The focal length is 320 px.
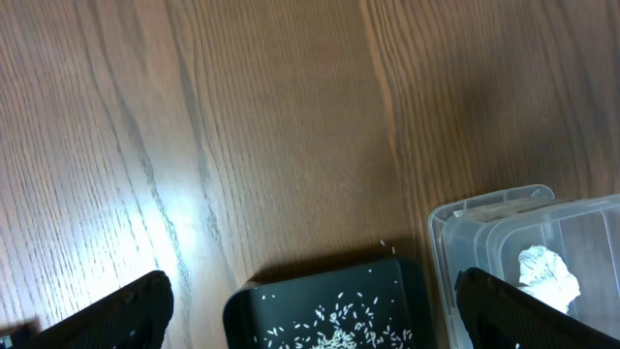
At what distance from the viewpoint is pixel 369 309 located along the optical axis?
32.7cm

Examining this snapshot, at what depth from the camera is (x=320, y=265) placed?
1.070 feet

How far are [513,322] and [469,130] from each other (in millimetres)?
306

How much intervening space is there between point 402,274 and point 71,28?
0.41m

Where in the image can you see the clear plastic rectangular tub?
(455, 233)

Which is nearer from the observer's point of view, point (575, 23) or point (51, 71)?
point (51, 71)

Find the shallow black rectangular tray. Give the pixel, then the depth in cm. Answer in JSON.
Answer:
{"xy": [242, 302], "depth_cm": 31.5}

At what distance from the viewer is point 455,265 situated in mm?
324

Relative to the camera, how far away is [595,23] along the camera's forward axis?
1.135 ft

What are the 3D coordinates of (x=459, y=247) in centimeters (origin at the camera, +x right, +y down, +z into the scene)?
(14.8, 7.3, 31.6)

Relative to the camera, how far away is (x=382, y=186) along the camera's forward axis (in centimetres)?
32.9

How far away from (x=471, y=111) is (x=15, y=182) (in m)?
0.47

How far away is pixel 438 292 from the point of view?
335 mm

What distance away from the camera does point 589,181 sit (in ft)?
1.14

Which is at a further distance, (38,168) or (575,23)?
(575,23)

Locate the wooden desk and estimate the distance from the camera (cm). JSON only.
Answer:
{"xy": [242, 126], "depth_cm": 31.9}

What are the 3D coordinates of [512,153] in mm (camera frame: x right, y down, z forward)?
(218, -24, 340)

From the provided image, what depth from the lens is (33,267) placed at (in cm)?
30.5

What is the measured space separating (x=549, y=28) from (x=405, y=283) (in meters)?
0.32

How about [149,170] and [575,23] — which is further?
[575,23]
